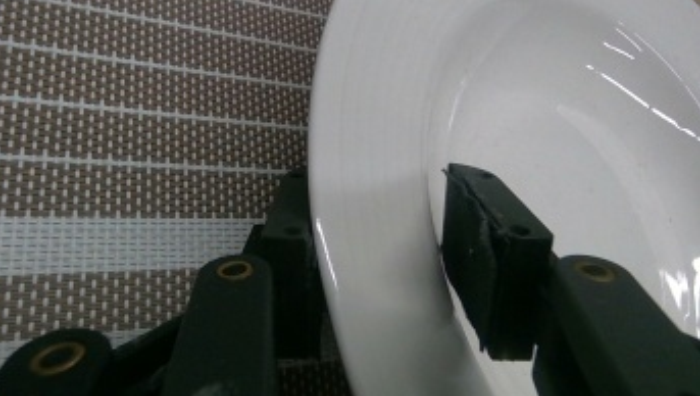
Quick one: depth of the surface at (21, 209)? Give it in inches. Approximately 3.3 inches.
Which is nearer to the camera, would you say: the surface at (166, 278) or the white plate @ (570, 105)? The surface at (166, 278) is in front.
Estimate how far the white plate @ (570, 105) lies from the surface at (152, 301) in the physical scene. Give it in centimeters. It's about 14.8 centimeters.
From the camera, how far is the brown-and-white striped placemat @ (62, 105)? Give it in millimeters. Its depth is about 94 millimeters.
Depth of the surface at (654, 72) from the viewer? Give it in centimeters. I'd say 16.4 centimeters.
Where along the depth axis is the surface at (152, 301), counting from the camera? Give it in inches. Approximately 3.5 inches.
